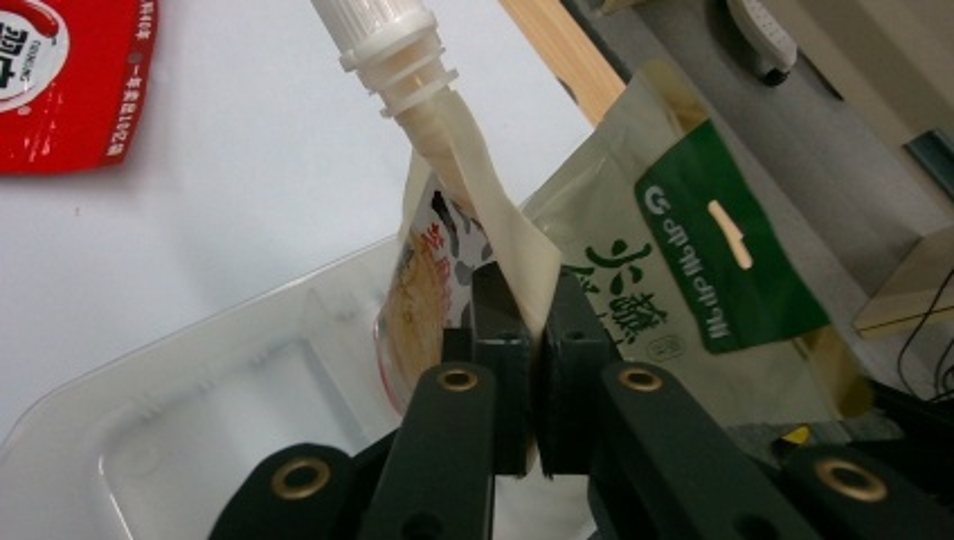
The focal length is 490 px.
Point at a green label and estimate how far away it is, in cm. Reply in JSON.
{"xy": [752, 304], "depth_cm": 16.0}
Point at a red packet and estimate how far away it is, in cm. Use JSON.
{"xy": [75, 43], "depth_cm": 26.9}
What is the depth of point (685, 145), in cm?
16.5
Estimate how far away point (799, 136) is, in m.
1.536
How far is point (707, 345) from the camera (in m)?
0.182
